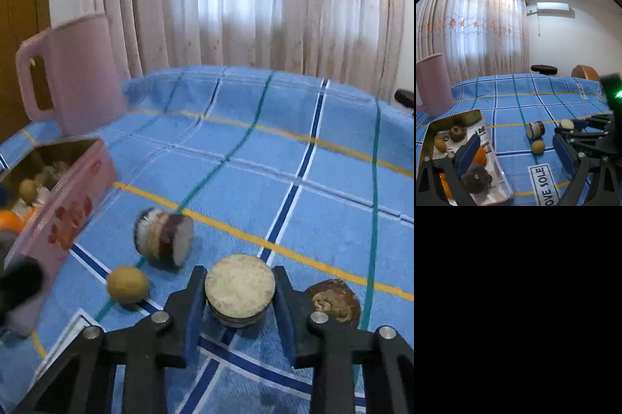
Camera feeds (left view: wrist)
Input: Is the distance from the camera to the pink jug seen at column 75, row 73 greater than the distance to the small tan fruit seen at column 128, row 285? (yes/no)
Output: yes
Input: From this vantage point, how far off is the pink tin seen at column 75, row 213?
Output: about 18.2 cm
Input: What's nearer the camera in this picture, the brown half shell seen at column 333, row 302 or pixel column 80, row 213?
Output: the brown half shell seen at column 333, row 302
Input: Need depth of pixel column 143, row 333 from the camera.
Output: about 6.9 cm
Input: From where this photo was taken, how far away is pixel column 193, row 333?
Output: about 7.8 cm
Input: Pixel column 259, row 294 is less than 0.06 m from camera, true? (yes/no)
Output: no
